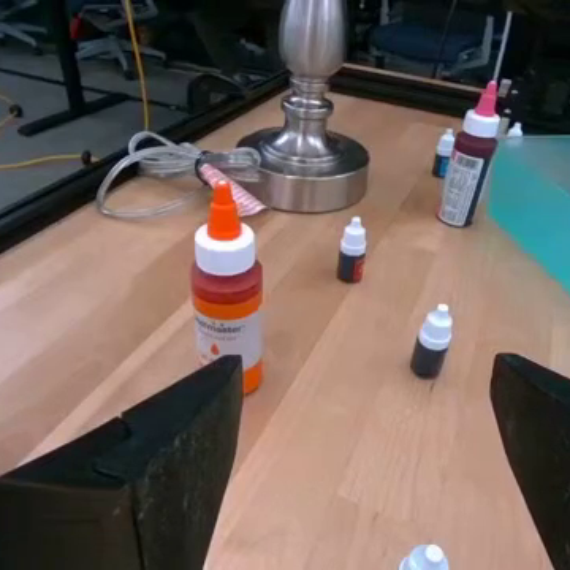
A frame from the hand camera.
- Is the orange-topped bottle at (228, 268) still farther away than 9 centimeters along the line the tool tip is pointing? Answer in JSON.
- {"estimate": true}
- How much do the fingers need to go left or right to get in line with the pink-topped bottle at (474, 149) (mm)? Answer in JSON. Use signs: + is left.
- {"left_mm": -108}
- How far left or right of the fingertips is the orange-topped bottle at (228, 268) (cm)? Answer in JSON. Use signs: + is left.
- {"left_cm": 5}
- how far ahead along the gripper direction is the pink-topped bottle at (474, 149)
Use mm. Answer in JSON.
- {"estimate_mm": 330}
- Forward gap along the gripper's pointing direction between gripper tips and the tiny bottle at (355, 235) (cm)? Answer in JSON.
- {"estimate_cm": 25}
